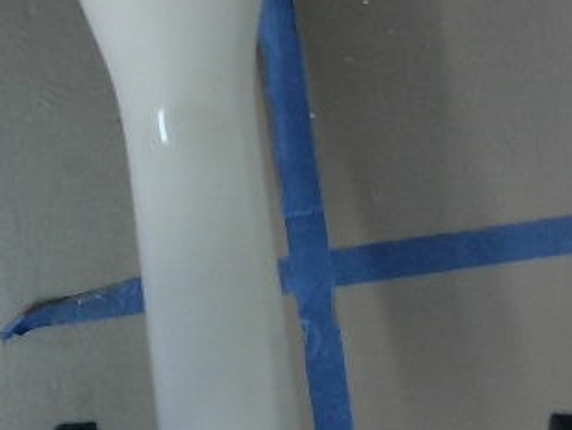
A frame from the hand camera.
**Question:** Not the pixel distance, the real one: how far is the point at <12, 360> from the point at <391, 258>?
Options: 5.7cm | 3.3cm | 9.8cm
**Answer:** 9.8cm

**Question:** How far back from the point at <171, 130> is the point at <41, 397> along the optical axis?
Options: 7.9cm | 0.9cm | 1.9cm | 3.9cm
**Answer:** 7.9cm

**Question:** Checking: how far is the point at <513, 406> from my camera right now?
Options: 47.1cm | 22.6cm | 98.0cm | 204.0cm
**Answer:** 22.6cm

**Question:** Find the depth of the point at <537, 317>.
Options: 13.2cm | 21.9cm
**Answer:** 21.9cm

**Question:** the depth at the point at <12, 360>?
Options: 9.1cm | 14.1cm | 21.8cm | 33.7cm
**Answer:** 21.8cm

